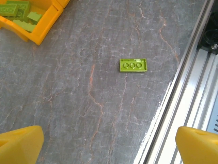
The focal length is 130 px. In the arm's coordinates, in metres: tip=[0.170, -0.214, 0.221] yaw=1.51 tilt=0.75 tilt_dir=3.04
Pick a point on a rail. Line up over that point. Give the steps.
Rail: at (192, 92)
Where the gripper would land: (107, 126)
Error right in the image ~ 0.205 m
Error up in the image ~ 0.074 m
Image right, in the arm's axes = (cos(yaw), sin(yaw)) = (cos(1.51), sin(1.51)) = (0.061, 0.998)
Image up, in the arm's axes = (-sin(yaw), cos(yaw)) = (-0.998, 0.061)
Move = error right * image right + error up * image up = 0.205 * (0.061, 0.998) + 0.074 * (-0.998, 0.061) = (-0.061, 0.209) m
New position = tip + move = (0.170, -0.214) + (-0.061, 0.209) = (0.109, -0.005) m
Distance to move = sqrt((-0.061)**2 + 0.209**2) = 0.218 m
Lined up already (within 0.02 m)? 0.218 >= 0.02, so no
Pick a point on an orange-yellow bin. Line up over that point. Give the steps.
Orange-yellow bin: at (47, 27)
Where the gripper would land: (107, 126)
Error right in the image ~ -0.146 m
Error up in the image ~ 0.236 m
Image right, in the arm's axes = (cos(yaw), sin(yaw)) = (cos(1.51), sin(1.51)) = (0.061, 0.998)
Image up, in the arm's axes = (-sin(yaw), cos(yaw)) = (-0.998, 0.061)
Move = error right * image right + error up * image up = -0.146 * (0.061, 0.998) + 0.236 * (-0.998, 0.061) = (-0.244, -0.131) m
New position = tip + move = (0.170, -0.214) + (-0.244, -0.131) = (-0.074, -0.345) m
Distance to move = sqrt((-0.244)**2 + (-0.131)**2) = 0.277 m
Lined up already (within 0.02 m)? 0.277 >= 0.02, so no
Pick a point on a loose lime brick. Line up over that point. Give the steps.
Loose lime brick: at (133, 65)
Where the gripper would land: (107, 126)
Error right in the image ~ 0.065 m
Error up in the image ~ 0.142 m
Image right, in the arm's axes = (cos(yaw), sin(yaw)) = (cos(1.51), sin(1.51)) = (0.061, 0.998)
Image up, in the arm's axes = (-sin(yaw), cos(yaw)) = (-0.998, 0.061)
Move = error right * image right + error up * image up = 0.065 * (0.061, 0.998) + 0.142 * (-0.998, 0.061) = (-0.138, 0.074) m
New position = tip + move = (0.170, -0.214) + (-0.138, 0.074) = (0.032, -0.140) m
Distance to move = sqrt((-0.138)**2 + 0.074**2) = 0.157 m
Lined up already (within 0.02 m)? 0.157 >= 0.02, so no
